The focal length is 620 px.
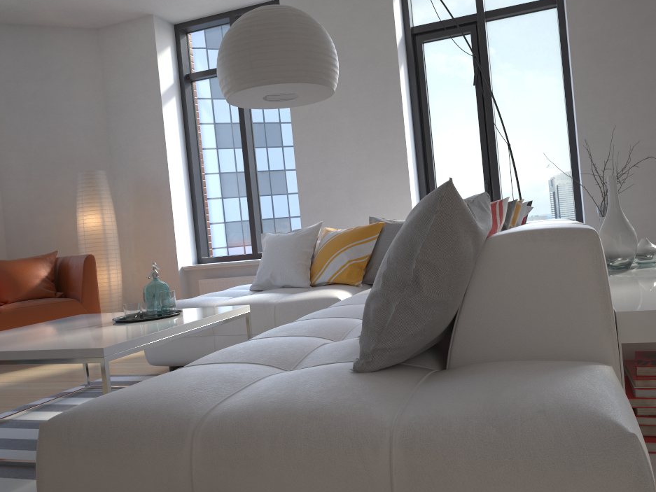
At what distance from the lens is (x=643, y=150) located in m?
4.49

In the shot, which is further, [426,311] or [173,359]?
[173,359]

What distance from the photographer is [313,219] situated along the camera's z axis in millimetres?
5404

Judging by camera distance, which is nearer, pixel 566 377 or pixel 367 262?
pixel 566 377

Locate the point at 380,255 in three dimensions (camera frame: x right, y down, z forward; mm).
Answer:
(339, 63, 4001)

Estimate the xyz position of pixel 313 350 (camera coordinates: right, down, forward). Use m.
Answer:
(-0.04, 0.31, 1.86)

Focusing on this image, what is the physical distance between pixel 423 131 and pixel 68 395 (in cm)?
358

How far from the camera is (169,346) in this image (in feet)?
12.4

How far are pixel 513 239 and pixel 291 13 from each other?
1.83 m

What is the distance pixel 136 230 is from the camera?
606cm

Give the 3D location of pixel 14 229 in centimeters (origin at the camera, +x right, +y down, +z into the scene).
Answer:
(-290, -16, 575)

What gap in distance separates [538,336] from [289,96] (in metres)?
2.26

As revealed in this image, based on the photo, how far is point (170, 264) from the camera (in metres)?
5.94

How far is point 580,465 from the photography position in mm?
981

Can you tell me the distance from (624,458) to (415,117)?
15.3 ft

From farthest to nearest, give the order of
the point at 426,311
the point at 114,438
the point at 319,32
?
the point at 319,32, the point at 426,311, the point at 114,438

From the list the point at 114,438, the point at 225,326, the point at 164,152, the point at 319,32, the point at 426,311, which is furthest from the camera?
the point at 164,152

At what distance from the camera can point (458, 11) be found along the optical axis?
17.6 feet

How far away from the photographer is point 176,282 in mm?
5925

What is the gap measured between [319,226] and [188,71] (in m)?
2.88

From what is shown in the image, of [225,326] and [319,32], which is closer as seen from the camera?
[319,32]

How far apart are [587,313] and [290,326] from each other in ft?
3.84

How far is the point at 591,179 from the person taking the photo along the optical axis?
4.62 meters
